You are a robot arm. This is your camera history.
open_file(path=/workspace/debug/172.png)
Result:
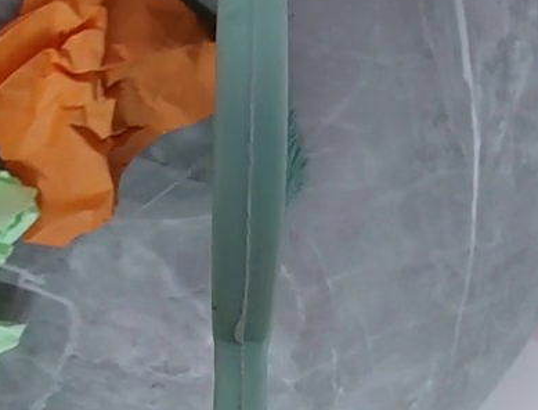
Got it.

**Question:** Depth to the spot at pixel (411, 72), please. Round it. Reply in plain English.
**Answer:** 0.22 m.

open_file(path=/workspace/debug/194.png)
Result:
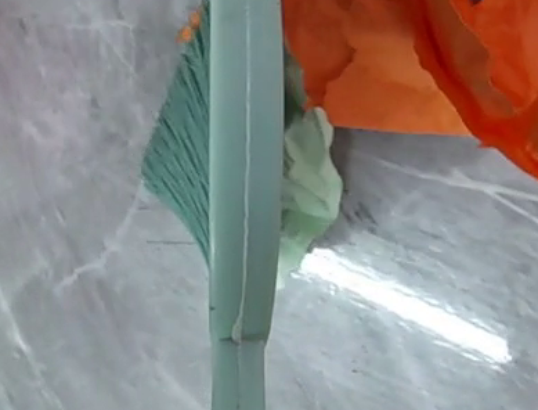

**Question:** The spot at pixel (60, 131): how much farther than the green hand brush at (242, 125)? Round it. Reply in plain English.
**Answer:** by 0.14 m

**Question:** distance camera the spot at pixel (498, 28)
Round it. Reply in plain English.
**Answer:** Depth: 0.13 m.

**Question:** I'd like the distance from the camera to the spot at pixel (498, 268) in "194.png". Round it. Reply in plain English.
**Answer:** Roughly 0.16 m.

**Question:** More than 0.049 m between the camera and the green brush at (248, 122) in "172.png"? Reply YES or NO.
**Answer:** YES

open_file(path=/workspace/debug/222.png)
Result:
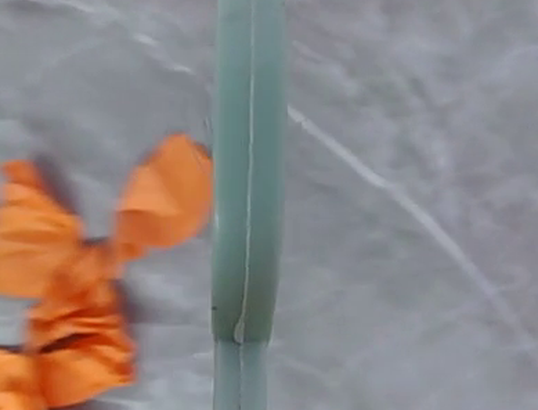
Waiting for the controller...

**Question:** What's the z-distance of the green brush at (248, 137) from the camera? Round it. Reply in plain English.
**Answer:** The camera is 0.07 m from the green brush at (248, 137).

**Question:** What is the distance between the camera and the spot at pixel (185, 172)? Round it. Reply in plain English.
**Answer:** It's roughly 0.33 m from the lens.

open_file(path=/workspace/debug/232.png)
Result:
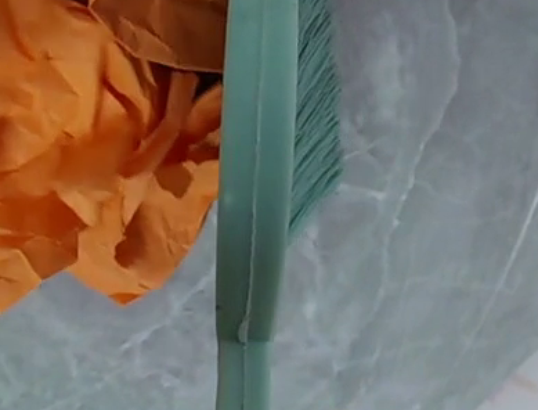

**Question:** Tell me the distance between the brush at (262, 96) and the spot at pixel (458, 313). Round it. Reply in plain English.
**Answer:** About 0.29 m apart.

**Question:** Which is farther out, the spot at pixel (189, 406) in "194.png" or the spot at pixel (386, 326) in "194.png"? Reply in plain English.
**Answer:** It's the spot at pixel (189, 406) in "194.png".

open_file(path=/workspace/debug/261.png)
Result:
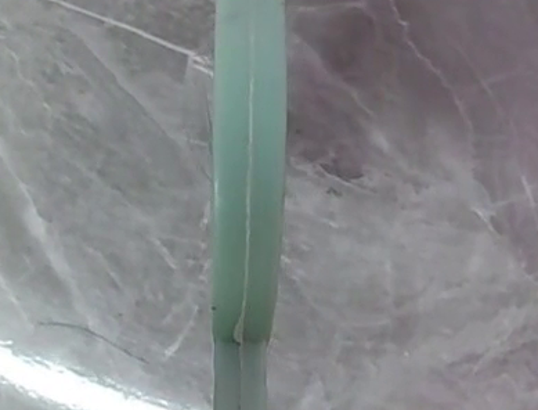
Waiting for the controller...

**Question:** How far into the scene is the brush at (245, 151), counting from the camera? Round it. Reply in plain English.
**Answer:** 0.07 m or so.

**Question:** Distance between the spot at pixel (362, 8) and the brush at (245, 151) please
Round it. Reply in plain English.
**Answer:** About 0.19 m apart.

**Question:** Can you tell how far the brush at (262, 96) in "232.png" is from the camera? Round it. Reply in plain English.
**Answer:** It's roughly 0.07 m from the lens.

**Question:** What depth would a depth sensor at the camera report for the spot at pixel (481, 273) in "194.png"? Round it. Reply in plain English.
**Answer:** Approximately 0.16 m.

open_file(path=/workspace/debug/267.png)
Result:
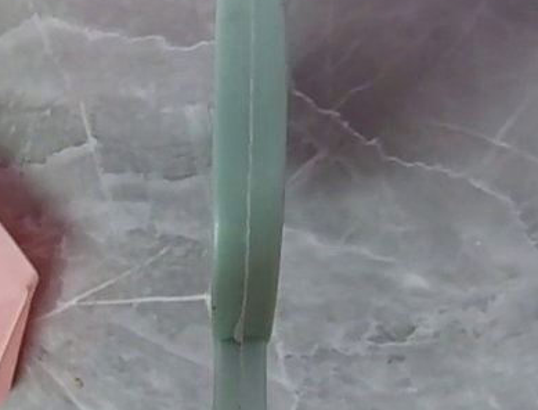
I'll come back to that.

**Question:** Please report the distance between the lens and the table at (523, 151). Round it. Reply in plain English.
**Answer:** Somewhere near 0.19 m.

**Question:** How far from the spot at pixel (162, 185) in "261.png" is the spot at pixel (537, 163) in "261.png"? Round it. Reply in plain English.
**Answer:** They're about 0.17 m apart.

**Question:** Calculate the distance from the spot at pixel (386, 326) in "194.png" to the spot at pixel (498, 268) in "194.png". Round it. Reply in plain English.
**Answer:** Looks like 0.04 m.

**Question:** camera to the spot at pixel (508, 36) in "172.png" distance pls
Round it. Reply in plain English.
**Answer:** Roughly 0.24 m.

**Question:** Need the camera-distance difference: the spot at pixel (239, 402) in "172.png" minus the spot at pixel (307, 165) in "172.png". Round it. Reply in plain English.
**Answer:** Something like -0.14 m.

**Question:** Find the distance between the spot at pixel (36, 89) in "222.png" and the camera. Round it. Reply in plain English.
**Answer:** That's 0.32 m.

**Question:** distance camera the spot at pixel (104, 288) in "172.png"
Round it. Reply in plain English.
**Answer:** I'd estimate 0.19 m.

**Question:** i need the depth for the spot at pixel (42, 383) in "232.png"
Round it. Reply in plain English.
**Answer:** Close to 0.20 m.

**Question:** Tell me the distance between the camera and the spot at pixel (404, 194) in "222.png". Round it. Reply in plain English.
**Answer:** Depth: 0.34 m.

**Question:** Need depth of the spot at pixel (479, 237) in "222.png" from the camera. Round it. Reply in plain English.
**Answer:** Around 0.34 m.

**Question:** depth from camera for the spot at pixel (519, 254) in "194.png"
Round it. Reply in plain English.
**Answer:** The spot at pixel (519, 254) in "194.png" sits about 0.16 m away.

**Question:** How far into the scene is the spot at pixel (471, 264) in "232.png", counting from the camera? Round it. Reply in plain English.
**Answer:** I'd say 0.30 m.

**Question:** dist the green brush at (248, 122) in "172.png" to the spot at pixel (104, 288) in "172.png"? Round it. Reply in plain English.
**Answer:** Close to 0.14 m.

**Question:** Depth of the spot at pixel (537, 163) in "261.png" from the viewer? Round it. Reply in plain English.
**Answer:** That's 0.25 m.

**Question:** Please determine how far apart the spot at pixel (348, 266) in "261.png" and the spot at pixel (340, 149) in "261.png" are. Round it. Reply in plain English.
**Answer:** I get 0.05 m.

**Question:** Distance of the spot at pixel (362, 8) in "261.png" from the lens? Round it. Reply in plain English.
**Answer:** The spot at pixel (362, 8) in "261.png" sits about 0.24 m away.

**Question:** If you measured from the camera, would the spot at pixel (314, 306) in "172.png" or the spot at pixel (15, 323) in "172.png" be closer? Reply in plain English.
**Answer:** The spot at pixel (15, 323) in "172.png".

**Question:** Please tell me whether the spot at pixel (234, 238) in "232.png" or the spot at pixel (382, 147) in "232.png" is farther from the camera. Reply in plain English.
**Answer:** Looks like the spot at pixel (382, 147) in "232.png".

